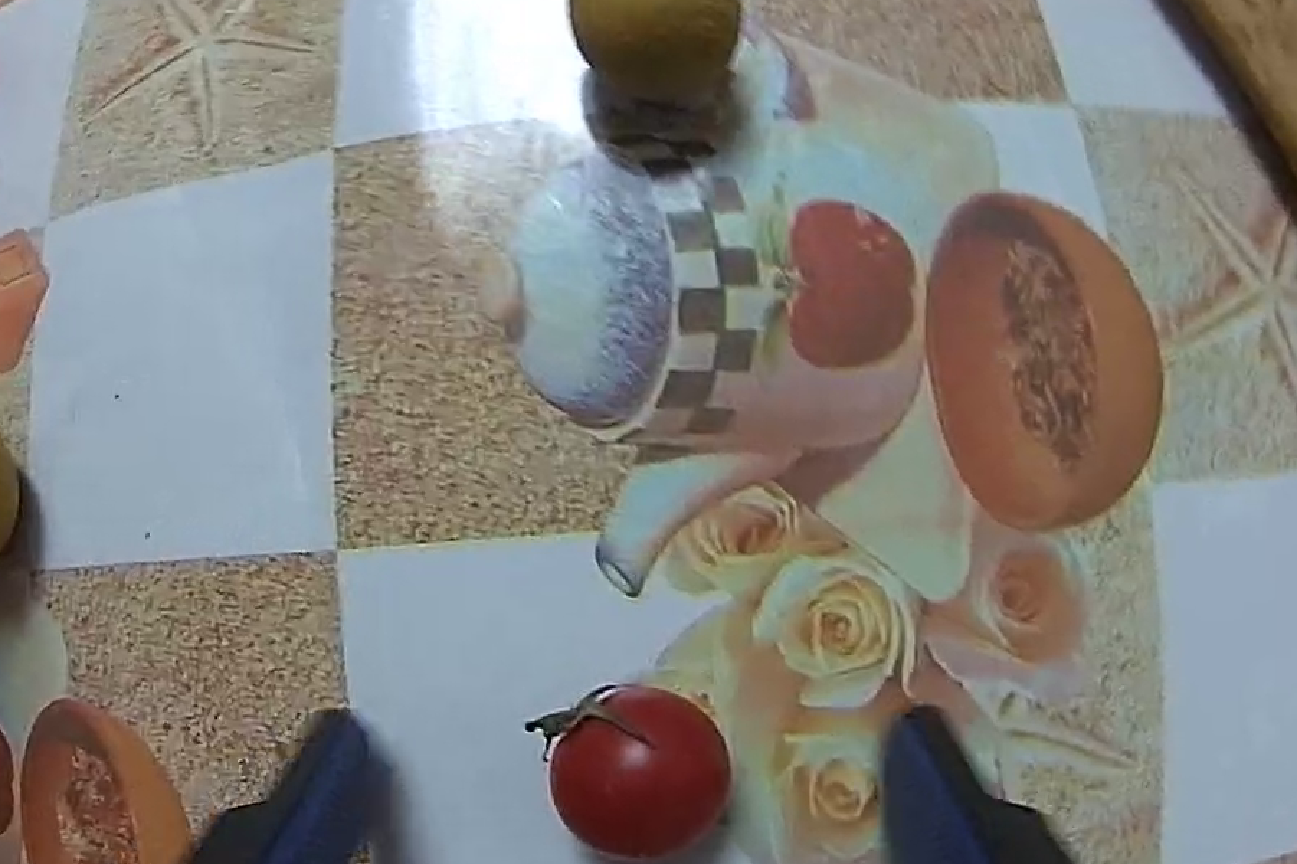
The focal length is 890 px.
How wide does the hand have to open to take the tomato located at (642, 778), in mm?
23

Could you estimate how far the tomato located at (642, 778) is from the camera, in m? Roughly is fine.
0.10

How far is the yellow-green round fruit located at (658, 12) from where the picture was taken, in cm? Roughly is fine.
11

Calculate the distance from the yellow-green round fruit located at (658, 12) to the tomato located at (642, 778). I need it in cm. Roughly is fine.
10

